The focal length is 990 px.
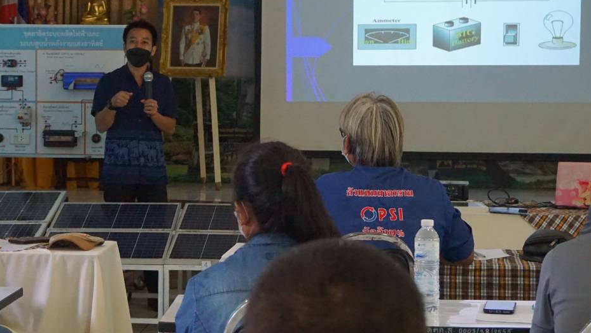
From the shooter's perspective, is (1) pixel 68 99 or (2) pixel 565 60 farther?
(2) pixel 565 60

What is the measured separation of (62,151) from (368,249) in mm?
6771

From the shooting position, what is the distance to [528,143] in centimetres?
938

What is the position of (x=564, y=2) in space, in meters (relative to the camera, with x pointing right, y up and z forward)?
(2.39, 1.46, 9.06)

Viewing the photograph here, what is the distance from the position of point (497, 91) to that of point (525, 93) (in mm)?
257

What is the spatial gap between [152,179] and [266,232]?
140 inches

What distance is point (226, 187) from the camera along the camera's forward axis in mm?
9874

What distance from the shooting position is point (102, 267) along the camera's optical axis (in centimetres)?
369

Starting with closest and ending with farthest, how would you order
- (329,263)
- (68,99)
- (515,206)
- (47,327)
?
(329,263)
(47,327)
(515,206)
(68,99)

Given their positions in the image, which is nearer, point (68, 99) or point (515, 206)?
point (515, 206)

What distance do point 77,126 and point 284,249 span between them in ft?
18.5

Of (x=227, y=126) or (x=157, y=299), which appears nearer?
(x=157, y=299)

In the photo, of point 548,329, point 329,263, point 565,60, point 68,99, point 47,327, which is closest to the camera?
point 329,263

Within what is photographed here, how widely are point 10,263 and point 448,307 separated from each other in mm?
1793

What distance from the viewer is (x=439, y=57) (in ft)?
30.1

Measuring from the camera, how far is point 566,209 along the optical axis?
5073 millimetres

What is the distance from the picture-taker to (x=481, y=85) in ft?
30.2

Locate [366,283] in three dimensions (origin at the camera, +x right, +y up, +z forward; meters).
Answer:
(0.06, -0.10, 0.82)

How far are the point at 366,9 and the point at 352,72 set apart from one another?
588mm

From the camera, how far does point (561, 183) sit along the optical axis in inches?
207

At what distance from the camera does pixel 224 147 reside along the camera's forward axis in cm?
1023

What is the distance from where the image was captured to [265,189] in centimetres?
209

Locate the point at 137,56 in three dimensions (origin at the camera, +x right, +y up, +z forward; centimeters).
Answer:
(-89, 62, 555)
